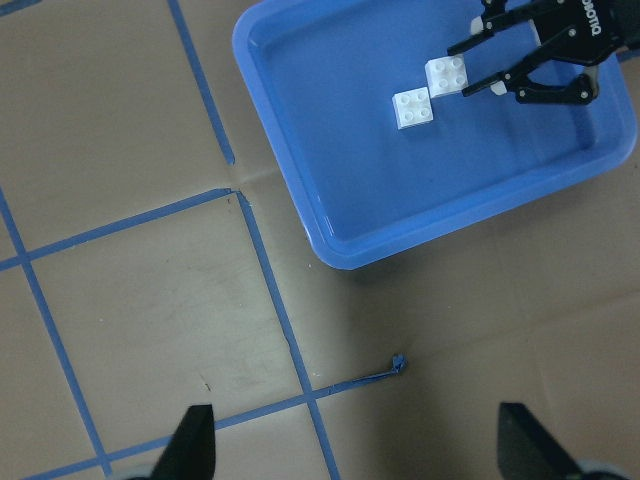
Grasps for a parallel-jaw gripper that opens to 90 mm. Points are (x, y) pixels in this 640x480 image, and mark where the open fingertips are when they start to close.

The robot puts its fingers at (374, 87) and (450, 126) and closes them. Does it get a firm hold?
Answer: Yes

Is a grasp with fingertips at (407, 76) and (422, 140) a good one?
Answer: Yes

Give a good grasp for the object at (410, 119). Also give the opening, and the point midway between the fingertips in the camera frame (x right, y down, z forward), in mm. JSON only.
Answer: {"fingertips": [[405, 84], [415, 134]], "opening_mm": 50, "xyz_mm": [88, -132, 465]}

